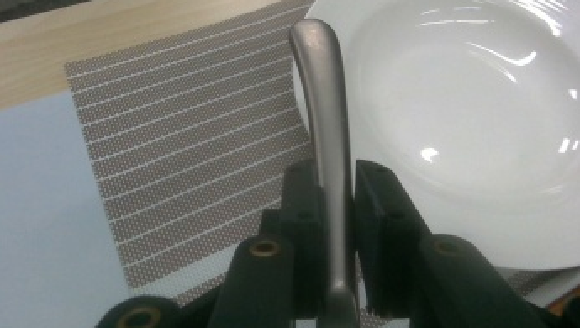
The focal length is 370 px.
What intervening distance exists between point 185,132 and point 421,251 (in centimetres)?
17.1

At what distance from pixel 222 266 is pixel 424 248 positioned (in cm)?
13.0

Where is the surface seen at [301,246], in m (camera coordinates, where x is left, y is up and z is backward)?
(-0.003, -0.018, -0.077)

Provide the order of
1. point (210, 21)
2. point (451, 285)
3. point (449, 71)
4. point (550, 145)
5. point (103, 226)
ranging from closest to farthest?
point (451, 285) < point (103, 226) < point (550, 145) < point (449, 71) < point (210, 21)

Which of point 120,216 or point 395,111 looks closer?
point 120,216

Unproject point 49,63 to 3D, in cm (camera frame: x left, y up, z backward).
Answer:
(16.5, 6.9, -25.5)

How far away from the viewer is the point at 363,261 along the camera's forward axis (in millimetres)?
85

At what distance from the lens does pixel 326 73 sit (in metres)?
0.10

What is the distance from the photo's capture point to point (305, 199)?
8.6 centimetres

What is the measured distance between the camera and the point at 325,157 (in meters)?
0.10

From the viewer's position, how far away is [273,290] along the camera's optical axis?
6.0 cm

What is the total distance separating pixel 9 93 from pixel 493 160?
12.09 inches

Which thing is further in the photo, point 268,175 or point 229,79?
point 229,79

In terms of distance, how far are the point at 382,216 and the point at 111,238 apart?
0.16m

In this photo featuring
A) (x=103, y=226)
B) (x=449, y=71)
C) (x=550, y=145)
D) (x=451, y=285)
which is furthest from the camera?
(x=449, y=71)

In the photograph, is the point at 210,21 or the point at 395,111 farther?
the point at 210,21

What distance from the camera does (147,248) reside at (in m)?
0.18

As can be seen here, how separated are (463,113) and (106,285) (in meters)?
0.22

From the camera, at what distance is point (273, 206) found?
0.20 m

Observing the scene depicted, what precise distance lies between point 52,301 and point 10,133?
0.10 m

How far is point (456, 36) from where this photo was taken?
0.793ft

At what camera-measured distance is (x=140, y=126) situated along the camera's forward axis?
21.4cm

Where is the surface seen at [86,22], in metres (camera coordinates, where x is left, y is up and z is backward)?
(0.150, 0.104, -0.273)
